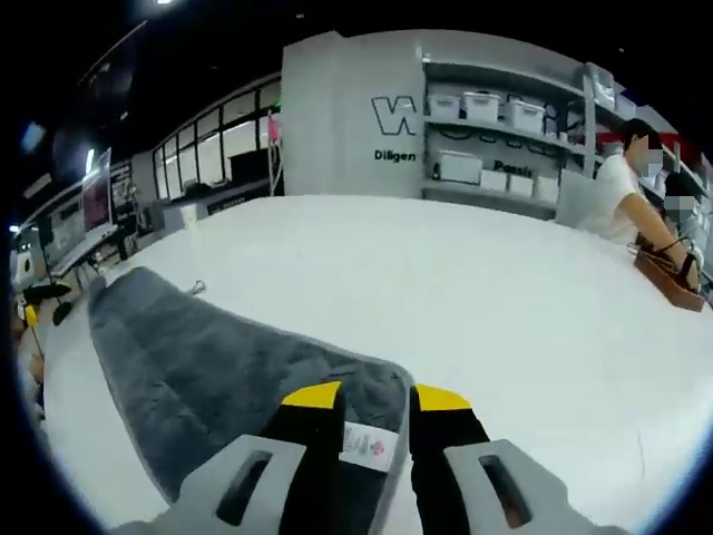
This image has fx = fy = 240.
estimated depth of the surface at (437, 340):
22 cm
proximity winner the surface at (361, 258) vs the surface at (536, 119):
the surface at (361, 258)
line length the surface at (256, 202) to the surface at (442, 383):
110 cm
